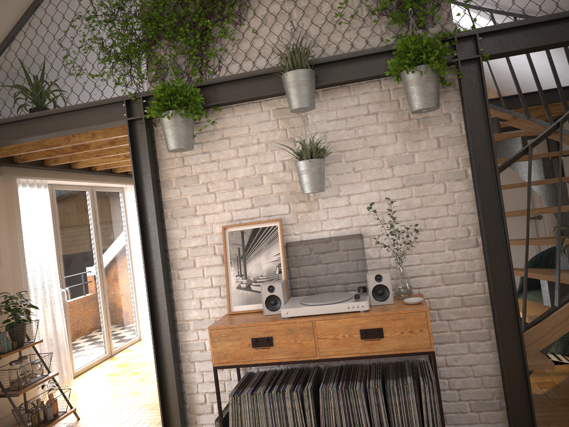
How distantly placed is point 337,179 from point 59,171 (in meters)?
3.58

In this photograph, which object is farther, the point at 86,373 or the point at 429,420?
the point at 86,373

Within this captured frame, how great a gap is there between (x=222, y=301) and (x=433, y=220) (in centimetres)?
150

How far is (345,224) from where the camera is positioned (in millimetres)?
3201

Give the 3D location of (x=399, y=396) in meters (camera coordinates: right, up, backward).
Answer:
(0.63, -1.12, -2.70)

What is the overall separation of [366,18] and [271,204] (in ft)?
4.47

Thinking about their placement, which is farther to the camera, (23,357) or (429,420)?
(23,357)

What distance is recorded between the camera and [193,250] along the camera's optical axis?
3.40m

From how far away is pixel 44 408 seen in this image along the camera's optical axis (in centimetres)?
413

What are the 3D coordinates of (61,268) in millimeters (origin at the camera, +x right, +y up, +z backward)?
(-2583, -882, -5700)

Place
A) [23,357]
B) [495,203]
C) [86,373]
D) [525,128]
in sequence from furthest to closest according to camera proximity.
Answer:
[86,373] → [525,128] → [23,357] → [495,203]

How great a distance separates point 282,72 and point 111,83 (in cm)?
275

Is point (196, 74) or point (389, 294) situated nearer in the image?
point (389, 294)

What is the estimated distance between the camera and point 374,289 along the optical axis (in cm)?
290

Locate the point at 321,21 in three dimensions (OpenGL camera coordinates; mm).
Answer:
(244, 1130, -3254)

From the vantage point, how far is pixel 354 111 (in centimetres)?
320

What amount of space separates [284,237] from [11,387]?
8.82 feet

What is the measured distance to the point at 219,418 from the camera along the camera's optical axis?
288 cm

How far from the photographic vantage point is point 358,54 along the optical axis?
10.2 feet

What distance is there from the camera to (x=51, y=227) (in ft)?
17.2

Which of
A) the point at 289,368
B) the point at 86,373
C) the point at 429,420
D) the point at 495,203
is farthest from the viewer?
the point at 86,373

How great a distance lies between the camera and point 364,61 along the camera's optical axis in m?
3.15

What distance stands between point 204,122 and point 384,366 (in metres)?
2.00
